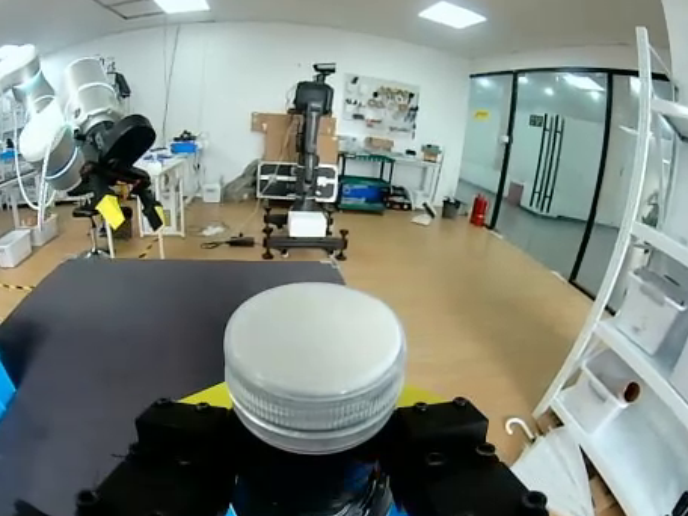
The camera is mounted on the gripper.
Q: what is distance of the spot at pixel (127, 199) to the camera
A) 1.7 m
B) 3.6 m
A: B)
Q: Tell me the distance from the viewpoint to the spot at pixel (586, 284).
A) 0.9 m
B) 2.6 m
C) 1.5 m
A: B)
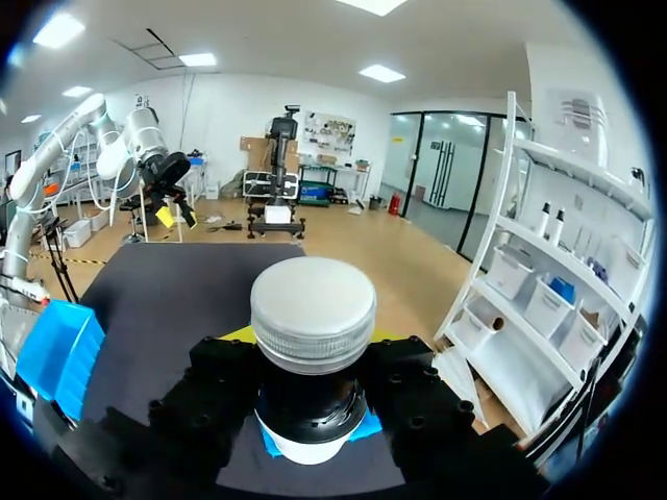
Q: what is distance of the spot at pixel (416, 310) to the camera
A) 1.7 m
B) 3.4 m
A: A)
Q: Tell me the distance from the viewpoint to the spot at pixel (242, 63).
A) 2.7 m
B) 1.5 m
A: A)
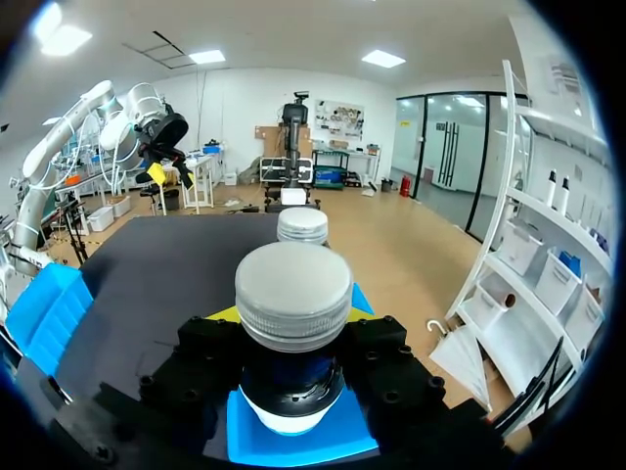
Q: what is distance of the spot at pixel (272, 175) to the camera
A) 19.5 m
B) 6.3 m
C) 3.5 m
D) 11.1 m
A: C)
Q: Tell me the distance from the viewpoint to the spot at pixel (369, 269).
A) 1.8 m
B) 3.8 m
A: A)
